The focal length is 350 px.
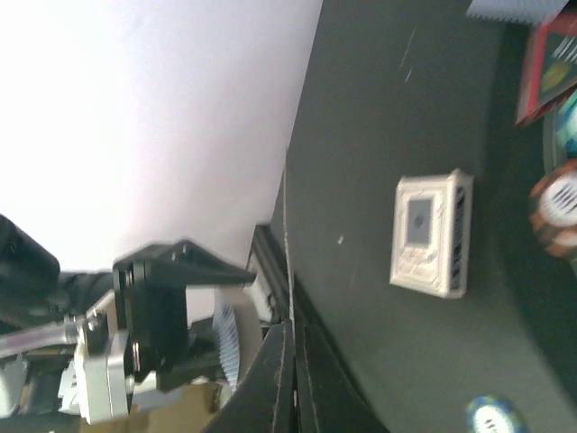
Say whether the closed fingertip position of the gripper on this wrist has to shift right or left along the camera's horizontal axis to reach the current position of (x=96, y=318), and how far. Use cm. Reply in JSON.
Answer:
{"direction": "left", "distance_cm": 12.4}

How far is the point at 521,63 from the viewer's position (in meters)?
0.23

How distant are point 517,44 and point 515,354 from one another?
0.683 ft

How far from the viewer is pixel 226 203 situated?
0.73 meters

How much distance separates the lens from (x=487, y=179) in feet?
0.83

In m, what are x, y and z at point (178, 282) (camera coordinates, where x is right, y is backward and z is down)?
(-0.079, -0.262, 0.048)

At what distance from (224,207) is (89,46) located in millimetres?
358

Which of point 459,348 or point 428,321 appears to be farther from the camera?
point 428,321

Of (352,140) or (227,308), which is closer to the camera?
(227,308)

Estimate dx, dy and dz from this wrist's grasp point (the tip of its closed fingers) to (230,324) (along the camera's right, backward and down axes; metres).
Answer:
(-0.041, -0.152, 0.041)

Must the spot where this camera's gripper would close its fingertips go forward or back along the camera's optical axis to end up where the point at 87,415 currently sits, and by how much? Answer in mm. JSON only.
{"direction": "forward", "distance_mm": 108}

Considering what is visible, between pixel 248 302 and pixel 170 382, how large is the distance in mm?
99

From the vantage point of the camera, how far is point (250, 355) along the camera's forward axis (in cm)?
23.7

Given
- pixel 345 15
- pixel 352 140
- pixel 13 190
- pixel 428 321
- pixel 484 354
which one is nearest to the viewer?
pixel 484 354

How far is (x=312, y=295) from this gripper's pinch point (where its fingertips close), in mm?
418

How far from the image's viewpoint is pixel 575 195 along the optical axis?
0.605ft

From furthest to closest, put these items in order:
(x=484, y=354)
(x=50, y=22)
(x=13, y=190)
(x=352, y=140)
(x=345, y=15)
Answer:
(x=13, y=190) > (x=50, y=22) > (x=345, y=15) > (x=352, y=140) > (x=484, y=354)

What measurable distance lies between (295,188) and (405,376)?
1.148 ft

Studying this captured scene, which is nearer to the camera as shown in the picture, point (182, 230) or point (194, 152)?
point (194, 152)

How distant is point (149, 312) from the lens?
265 millimetres

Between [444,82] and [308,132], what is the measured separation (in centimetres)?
27.9

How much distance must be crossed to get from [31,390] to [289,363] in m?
0.30

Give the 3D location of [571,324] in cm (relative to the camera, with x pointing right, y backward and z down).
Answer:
(16.2, -19.7, 6.0)

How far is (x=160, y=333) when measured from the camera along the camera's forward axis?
275mm

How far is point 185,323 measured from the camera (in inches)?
11.79

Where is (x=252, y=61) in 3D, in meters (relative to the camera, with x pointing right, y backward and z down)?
(-0.057, -0.623, -0.276)

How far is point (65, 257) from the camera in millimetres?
680
